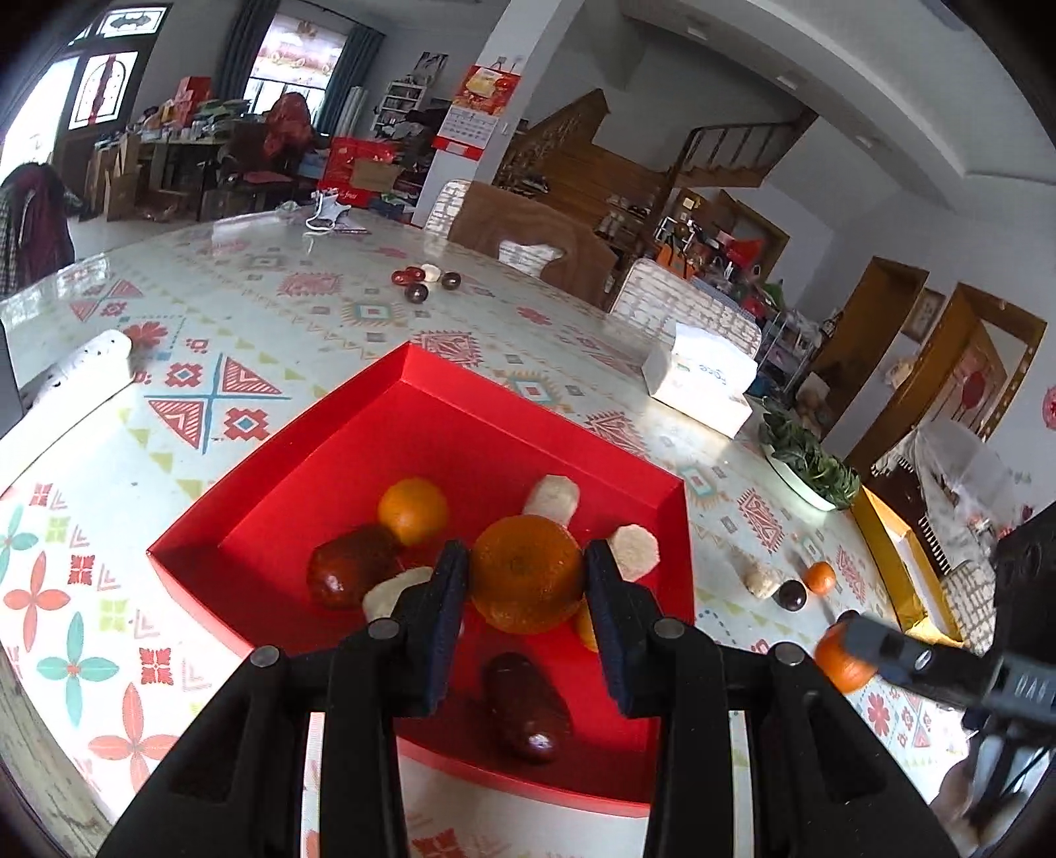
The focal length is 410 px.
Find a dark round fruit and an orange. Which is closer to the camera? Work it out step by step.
Dark round fruit: pixel (790, 597), depth ≈ 26.6 cm
Orange: pixel (412, 507), depth ≈ 18.2 cm
Depths: 18.2 < 26.6
Closer to the camera: orange
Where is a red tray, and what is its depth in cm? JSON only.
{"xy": [412, 415], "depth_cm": 27.4}
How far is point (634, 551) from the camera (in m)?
0.224
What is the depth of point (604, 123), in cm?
378.0
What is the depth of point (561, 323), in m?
0.566
